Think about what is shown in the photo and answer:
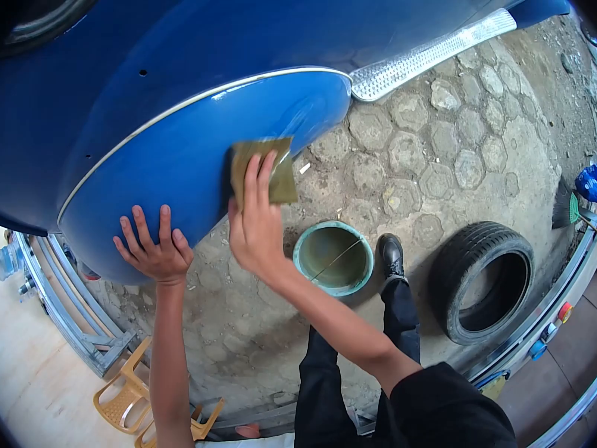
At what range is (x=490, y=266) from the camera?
942mm

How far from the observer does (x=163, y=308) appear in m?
0.307

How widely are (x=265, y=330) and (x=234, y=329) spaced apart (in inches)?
7.82

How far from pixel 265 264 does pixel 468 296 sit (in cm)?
128.7

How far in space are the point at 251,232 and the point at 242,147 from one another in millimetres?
112

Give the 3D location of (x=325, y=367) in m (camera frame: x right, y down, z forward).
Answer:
(0.092, 0.491, 0.671)

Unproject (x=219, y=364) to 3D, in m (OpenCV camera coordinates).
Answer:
(-0.557, 0.973, 1.319)

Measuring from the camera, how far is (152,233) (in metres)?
0.264

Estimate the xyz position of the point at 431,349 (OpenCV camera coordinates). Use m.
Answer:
(0.862, 0.806, 1.137)

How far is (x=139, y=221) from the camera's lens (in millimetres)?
240

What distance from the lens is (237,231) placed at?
0.973 ft

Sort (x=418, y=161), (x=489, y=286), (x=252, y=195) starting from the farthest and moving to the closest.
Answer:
1. (x=489, y=286)
2. (x=418, y=161)
3. (x=252, y=195)

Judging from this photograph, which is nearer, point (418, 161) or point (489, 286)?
point (418, 161)

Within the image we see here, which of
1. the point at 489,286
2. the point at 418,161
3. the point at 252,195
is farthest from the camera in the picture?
the point at 489,286

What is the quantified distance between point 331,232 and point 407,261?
403 mm

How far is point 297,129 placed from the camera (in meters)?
0.329

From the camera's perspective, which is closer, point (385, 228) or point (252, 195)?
point (252, 195)

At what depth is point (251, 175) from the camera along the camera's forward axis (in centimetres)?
30.1

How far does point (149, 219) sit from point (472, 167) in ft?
3.949

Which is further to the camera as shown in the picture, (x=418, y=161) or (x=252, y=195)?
(x=418, y=161)

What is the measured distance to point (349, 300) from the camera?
3.372ft

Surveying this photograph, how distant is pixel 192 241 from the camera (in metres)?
0.352

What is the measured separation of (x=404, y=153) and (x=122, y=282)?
72.83 inches
